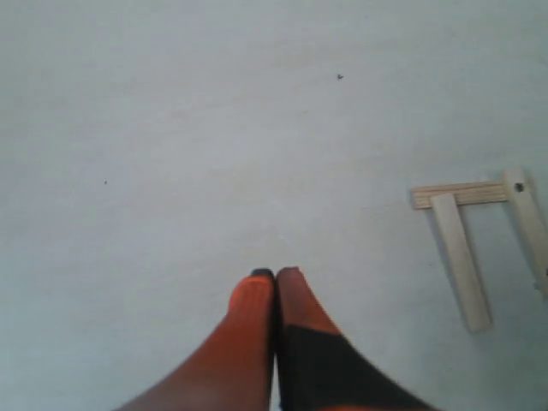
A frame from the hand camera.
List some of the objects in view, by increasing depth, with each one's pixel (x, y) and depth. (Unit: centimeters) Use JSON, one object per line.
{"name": "wooden stick", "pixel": [470, 293], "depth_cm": 34.4}
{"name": "wooden stick", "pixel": [485, 192], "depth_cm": 37.1}
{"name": "wooden stick", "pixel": [518, 190], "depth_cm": 37.5}

